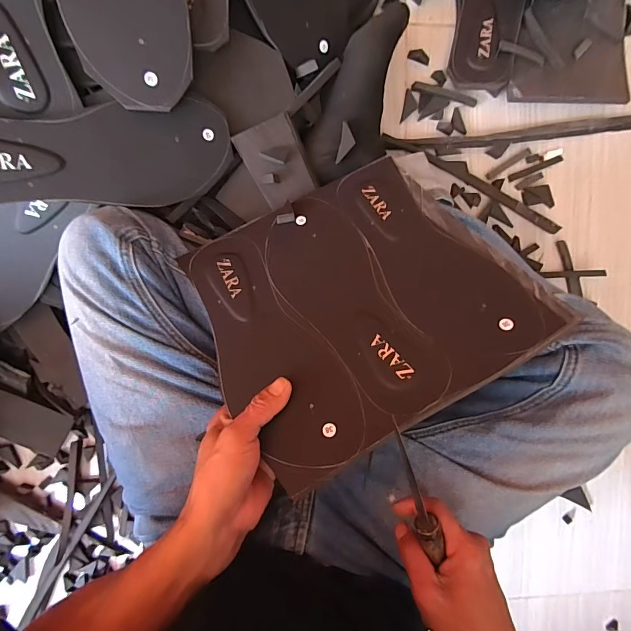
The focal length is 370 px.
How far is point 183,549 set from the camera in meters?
0.257

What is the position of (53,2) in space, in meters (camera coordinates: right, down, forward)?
(-0.216, -0.258, 0.306)

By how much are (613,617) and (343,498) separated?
0.535 metres

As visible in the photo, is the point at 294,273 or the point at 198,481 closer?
the point at 198,481

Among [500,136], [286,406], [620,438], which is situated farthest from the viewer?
[500,136]

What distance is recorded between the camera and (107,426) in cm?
37.2

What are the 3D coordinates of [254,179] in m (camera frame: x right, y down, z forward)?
(-0.067, -0.149, 0.405)

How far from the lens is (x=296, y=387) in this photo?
0.311m

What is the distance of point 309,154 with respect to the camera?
419 mm

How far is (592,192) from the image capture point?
0.502 meters

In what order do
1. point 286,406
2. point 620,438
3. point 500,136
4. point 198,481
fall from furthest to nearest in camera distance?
point 500,136, point 620,438, point 286,406, point 198,481

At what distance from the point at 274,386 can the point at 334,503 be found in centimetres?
16.1

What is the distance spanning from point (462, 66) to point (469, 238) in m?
0.255

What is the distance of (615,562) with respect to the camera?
1.814ft

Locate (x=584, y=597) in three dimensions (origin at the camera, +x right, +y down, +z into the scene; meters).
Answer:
(0.403, 0.423, 0.555)

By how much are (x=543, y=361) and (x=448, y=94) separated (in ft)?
1.117

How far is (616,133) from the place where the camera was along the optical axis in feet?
1.620

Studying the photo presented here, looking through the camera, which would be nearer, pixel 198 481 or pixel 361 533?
pixel 198 481

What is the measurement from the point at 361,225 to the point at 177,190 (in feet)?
0.648

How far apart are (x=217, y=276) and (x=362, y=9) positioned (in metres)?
0.364

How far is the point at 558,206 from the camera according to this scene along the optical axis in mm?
498

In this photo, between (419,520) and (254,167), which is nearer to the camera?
(419,520)

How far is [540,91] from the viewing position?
0.460 meters
